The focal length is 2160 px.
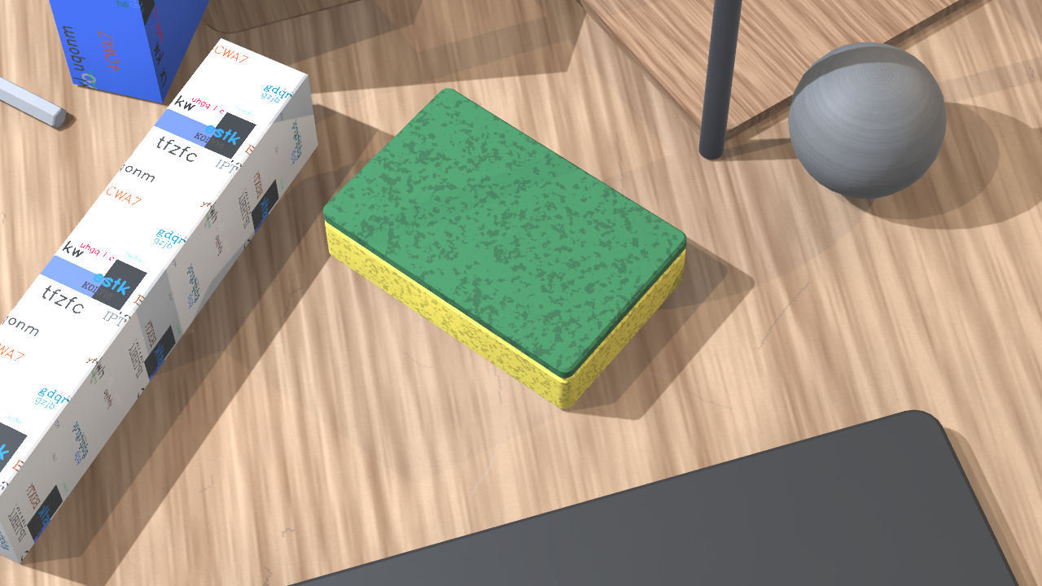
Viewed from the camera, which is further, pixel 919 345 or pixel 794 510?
pixel 919 345

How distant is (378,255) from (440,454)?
0.243 feet

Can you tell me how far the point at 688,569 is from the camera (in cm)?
70.7

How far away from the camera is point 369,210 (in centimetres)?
76.5

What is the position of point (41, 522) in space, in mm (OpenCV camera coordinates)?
(-161, 77, 724)

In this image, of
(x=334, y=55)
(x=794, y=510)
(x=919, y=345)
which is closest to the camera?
(x=794, y=510)

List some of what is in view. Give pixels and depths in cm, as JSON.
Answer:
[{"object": "sponge", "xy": [505, 246], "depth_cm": 75.7}]

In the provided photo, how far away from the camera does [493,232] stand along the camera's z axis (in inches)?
29.92

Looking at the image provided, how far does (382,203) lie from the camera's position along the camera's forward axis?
767 millimetres

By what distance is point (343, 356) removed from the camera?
766 millimetres

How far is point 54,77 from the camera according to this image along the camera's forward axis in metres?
0.834

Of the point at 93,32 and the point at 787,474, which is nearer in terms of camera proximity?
the point at 787,474

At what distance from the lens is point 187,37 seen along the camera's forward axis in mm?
836

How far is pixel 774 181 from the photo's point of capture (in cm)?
80.6

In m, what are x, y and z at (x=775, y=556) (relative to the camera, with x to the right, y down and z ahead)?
(0.083, 0.086, 0.709)

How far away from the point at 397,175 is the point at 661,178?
0.102m

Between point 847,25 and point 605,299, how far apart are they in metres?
0.171
